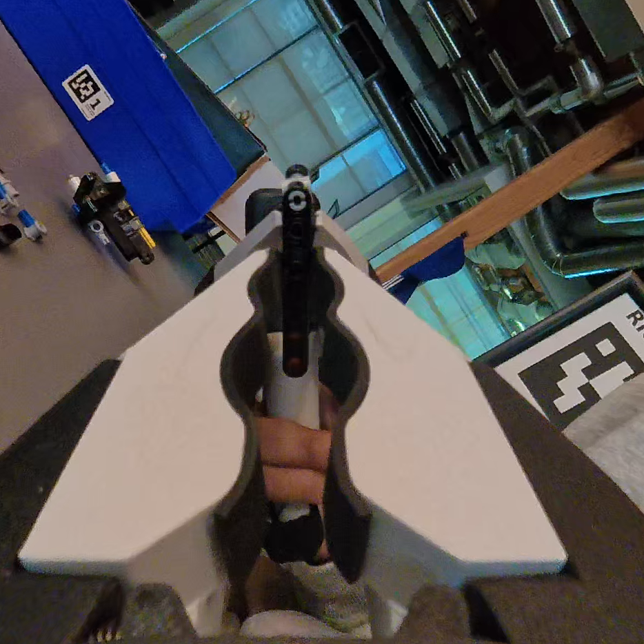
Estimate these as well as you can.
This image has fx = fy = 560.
Input: What is the distance between the camera and the thin black beam at (x=294, y=287)?
Output: 0.14 metres
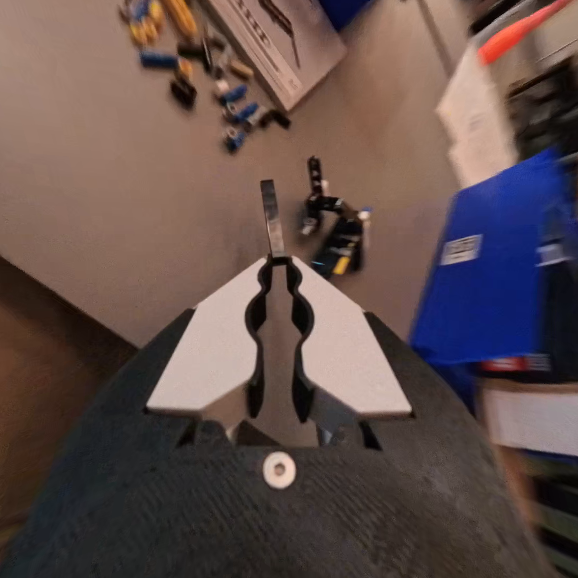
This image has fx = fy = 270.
Input: What is the distance between the camera and the flat dark strip at (x=272, y=217)?
Output: 0.15 metres
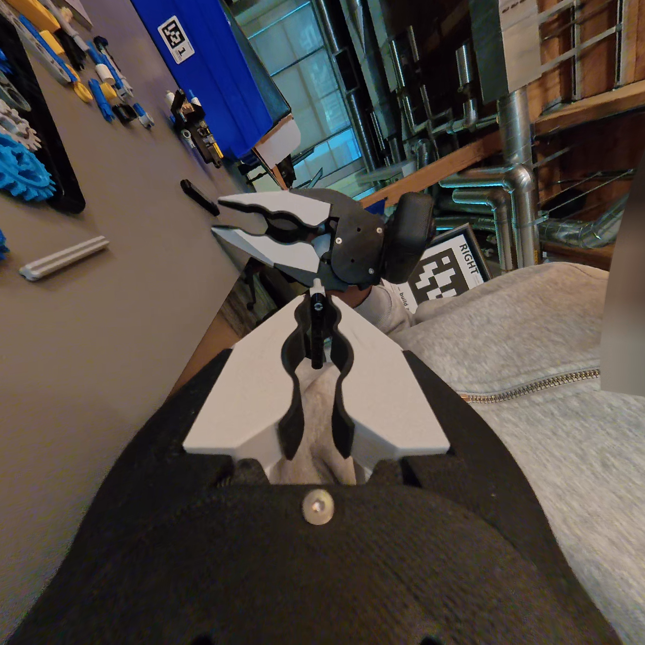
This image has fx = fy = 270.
Input: What is the distance between the camera and the pale grey bar at (x=62, y=258)?
Output: 0.09 metres
